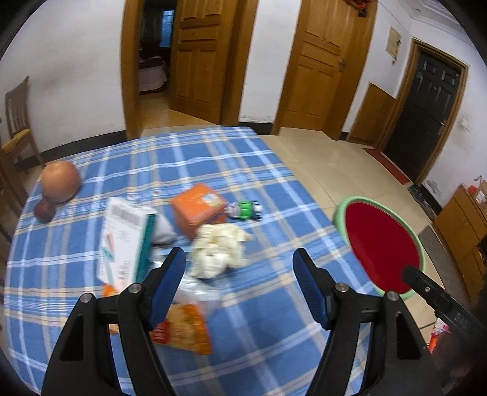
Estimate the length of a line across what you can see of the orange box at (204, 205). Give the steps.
True span ≈ 5.9 cm
Edge pixels: (175, 222), (222, 196)
Span in the image = sqrt((222 - 175)^2 + (222 - 196)^2) = 54 px
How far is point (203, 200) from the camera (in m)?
0.187
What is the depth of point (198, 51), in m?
1.350
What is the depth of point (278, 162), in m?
0.349
